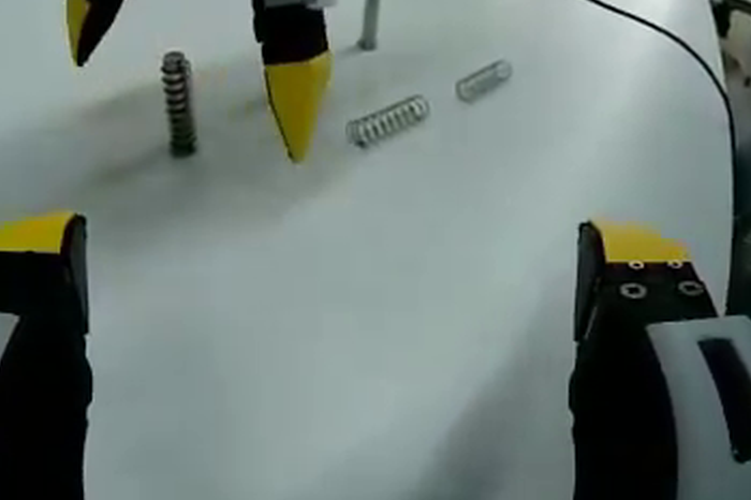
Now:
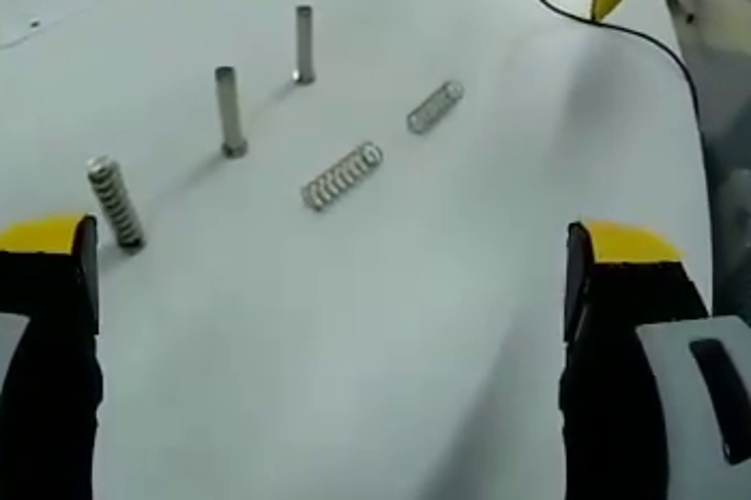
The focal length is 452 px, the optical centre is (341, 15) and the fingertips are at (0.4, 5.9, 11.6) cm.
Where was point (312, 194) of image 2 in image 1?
[359, 131]
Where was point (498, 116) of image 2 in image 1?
[542, 97]
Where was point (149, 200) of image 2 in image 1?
[206, 117]
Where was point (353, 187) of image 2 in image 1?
[399, 133]
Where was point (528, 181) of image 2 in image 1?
[562, 156]
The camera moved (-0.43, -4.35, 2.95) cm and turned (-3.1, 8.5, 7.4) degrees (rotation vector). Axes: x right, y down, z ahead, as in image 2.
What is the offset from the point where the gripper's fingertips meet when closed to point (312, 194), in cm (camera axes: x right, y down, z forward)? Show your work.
Match in image 1: (359, 131)
Lens distortion: too large to triangulate
Depth: about 22.6 cm
Right of the camera: about -1.5 cm
Down from the camera: about 9.4 cm
Offset = (right, down, depth) - fingertips = (-1.5, 9.4, 22.6) - (0.4, 5.9, 11.6) = (-1.9, 3.5, 11.0) cm
If I closed now, would that point be between the fingertips? no
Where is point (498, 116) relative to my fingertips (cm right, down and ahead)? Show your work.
Match in image 1: (542, 97)
Lens distortion: noticeable, but triangulation still works here
With the camera's turn undone = (542, 97) rotated by (3.1, -8.5, -7.4) degrees = (472, 48)
Shift in y = 48 - 116 = -68 px
Pixels from centre = 48 - 15 = 33 px
Depth = (focal length * move down - pixels from centre * move ahead) / shift = (452 * (-4.35) - 33 * 2.95) / (-68) = (-1966.2 - 97.35) / (-68) = -2063.55 / (-68) = 30.3 cm
Right of the camera: about 11.3 cm
Down from the camera: about 7.2 cm
Offset = (right, down, depth) - fingertips = (11.3, 7.2, 30.3) - (0.4, 5.9, 11.6) = (10.9, 1.3, 18.7) cm
If I closed now, would that point be between the fingertips? no
